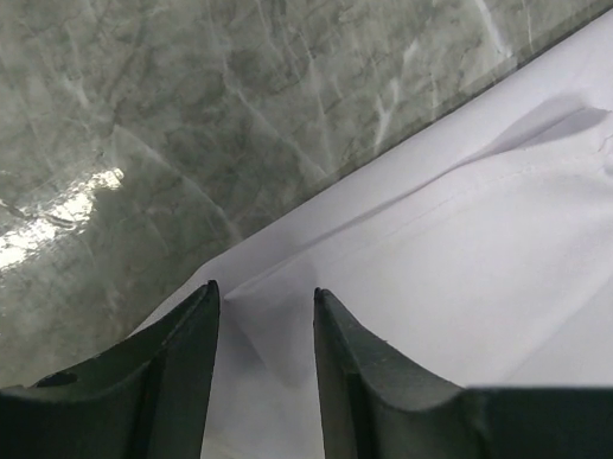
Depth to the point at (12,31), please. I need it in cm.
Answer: about 13.1 cm
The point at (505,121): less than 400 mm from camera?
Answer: yes
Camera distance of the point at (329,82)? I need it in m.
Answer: about 0.162 m
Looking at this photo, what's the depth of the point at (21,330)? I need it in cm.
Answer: about 14.3 cm
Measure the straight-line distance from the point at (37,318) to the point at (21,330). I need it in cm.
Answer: about 0.6 cm
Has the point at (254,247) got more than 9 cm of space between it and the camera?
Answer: yes
